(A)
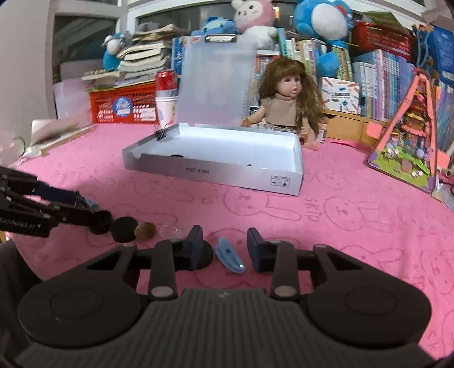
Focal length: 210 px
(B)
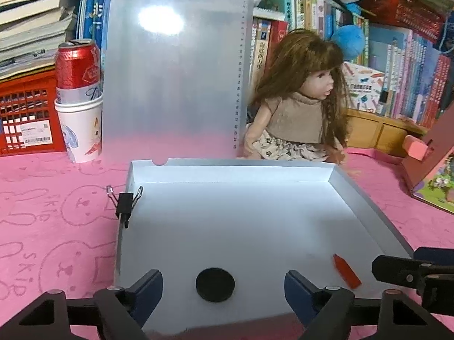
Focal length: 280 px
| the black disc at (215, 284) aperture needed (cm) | 3.4 |
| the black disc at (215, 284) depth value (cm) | 22.7 |
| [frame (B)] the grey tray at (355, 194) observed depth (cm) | 34.8 |
